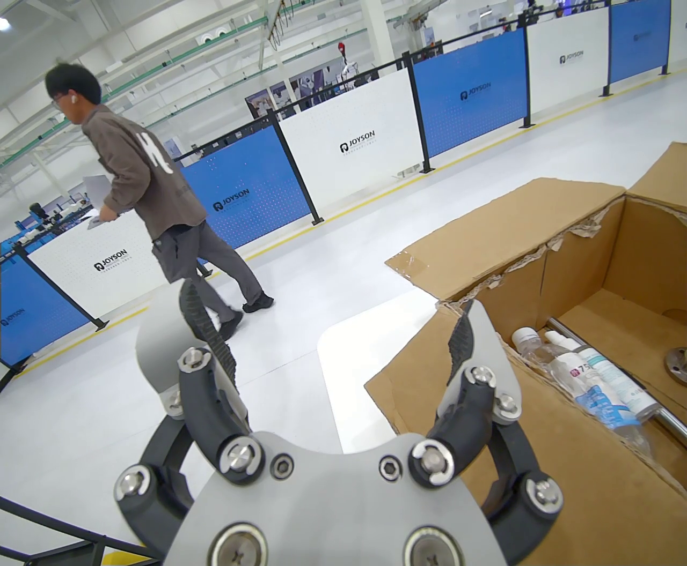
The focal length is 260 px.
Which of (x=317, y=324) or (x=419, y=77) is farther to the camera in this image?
(x=419, y=77)

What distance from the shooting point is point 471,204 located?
80.36 inches

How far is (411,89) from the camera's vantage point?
2.490 meters

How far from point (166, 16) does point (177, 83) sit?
1.437 meters

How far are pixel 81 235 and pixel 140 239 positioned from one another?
22.18 inches

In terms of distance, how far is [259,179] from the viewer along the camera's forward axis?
101.18 inches

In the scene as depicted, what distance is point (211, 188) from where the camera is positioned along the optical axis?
2.510 metres

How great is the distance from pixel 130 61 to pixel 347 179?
23.871ft

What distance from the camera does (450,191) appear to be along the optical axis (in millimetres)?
2346

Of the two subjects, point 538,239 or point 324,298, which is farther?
point 324,298

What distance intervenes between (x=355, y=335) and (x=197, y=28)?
872.7cm

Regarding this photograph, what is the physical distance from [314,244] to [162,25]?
25.066 ft

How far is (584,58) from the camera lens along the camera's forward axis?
2677 millimetres

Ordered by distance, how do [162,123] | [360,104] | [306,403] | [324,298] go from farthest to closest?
[162,123] → [360,104] → [324,298] → [306,403]

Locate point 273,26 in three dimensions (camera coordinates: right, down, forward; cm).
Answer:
(-145.8, -635.1, 581.8)

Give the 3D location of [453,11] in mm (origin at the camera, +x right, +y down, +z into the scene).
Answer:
(3970, -9255, 7776)

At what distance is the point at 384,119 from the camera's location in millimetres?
2561

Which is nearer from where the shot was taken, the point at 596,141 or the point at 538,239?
the point at 538,239

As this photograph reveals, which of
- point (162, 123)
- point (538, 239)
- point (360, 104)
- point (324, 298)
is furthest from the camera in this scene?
point (162, 123)

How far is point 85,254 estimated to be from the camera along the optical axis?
2.551 metres

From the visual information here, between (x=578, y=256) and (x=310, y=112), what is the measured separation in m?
2.673

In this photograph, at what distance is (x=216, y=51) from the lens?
6.107 metres

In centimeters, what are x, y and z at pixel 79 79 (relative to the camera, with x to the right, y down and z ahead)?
(-120.1, -98.5, 106.6)
